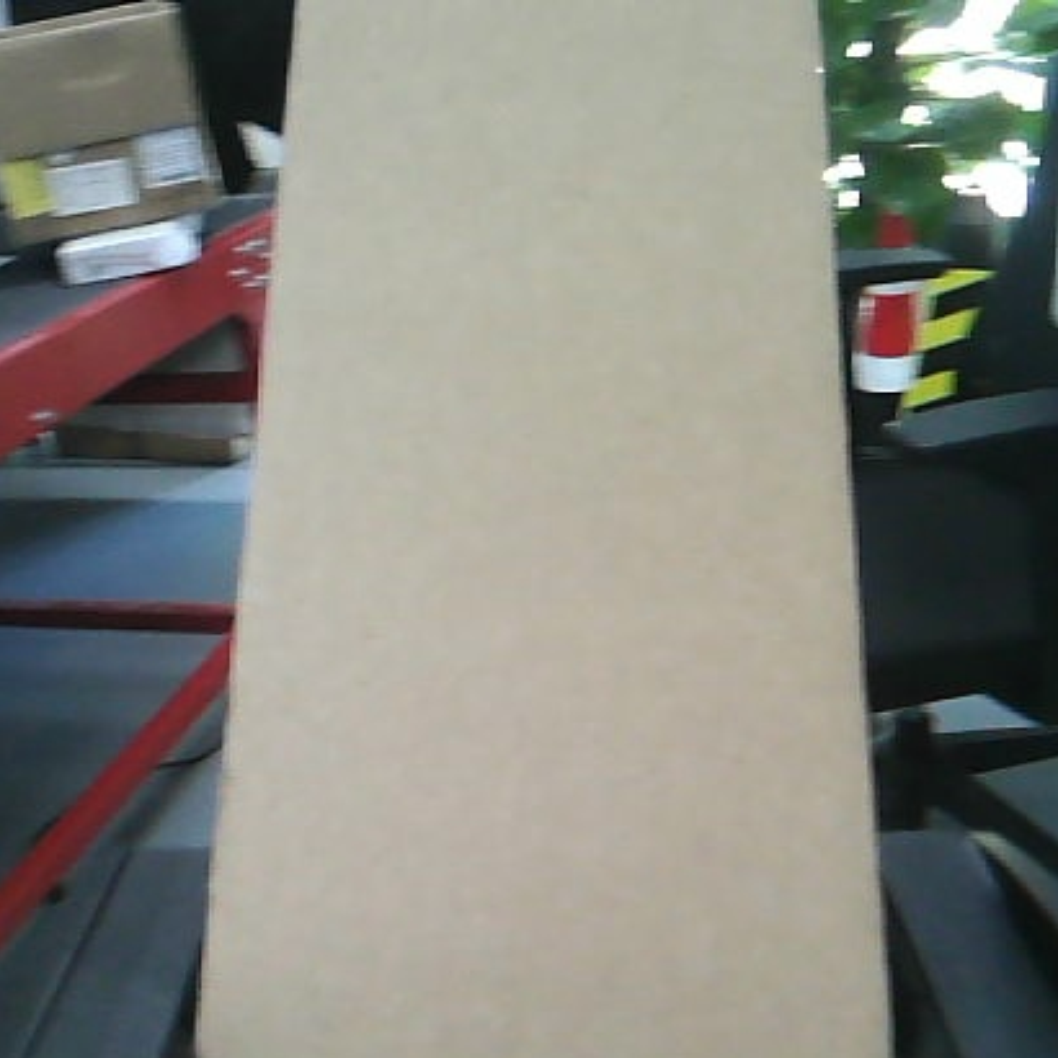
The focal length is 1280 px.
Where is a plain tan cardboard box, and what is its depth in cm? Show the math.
Location: (545, 956)
Endpoints: (241, 619), (855, 619)
Size in the image = 855 - 241 = 614 px
Physical size ≈ 4.3 cm
Depth = focal length * physical size / size in the image = 1280 * 4.3 / 614 = 9.0 cm
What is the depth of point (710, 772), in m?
0.087
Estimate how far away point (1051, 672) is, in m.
1.246
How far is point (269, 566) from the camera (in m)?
0.092
